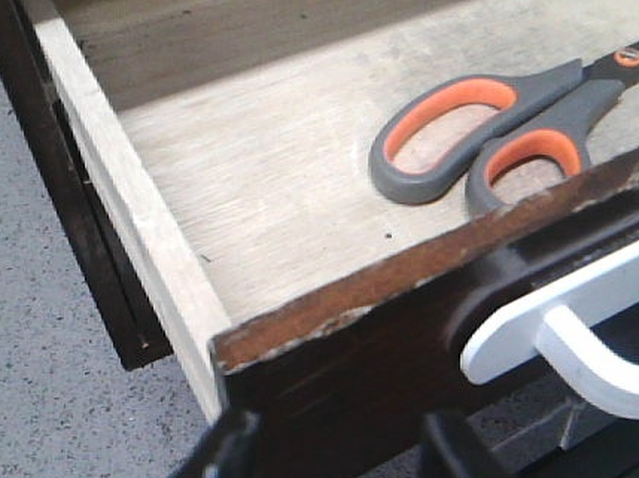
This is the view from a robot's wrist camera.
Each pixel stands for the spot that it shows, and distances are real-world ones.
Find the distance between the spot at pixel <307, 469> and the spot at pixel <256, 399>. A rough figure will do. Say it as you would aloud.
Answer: forty millimetres
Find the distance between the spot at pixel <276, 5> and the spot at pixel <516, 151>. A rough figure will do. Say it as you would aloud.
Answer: one hundred forty-two millimetres
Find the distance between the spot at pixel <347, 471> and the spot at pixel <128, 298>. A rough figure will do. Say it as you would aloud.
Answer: one hundred seventy-one millimetres
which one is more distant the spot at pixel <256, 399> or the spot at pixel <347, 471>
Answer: the spot at pixel <347, 471>
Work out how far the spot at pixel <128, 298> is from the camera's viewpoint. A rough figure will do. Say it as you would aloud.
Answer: three hundred twenty-eight millimetres
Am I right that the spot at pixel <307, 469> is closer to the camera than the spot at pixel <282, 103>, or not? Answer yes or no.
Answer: yes
